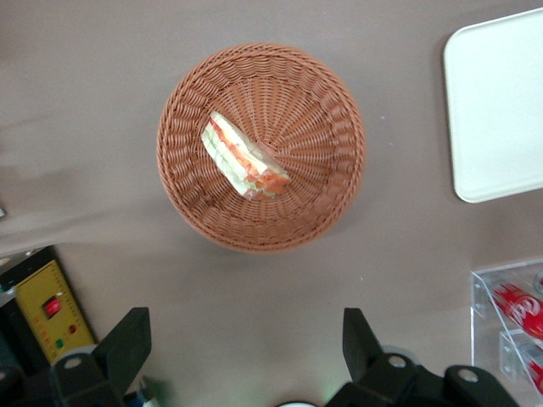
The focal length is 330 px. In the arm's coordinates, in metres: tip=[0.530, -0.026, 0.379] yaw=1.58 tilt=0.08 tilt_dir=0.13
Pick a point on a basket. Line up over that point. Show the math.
Basket: at (277, 93)
Going straight down, the gripper lands at: (262, 183)
Offset right in the image ≈ 0.026 m
Offset up in the image ≈ 0.135 m
Image right, in the arm's axes = (cos(yaw), sin(yaw)) = (cos(1.58), sin(1.58)) = (-0.009, 1.000)
Image up, in the arm's axes = (-sin(yaw), cos(yaw)) = (-1.000, -0.009)
Move = offset right · image right + offset up · image up = 0.026 · (-0.009, 1.000) + 0.135 · (-1.000, -0.009) = (-0.135, 0.025) m
Goal = tip + move = (0.530, -0.026) + (-0.135, 0.025) = (0.395, -0.001) m
Distance to move = √((-0.135)² + 0.025²) = 0.137 m
Lined up to begin with (within 0.02 m)? 0.137 ≥ 0.02, so no
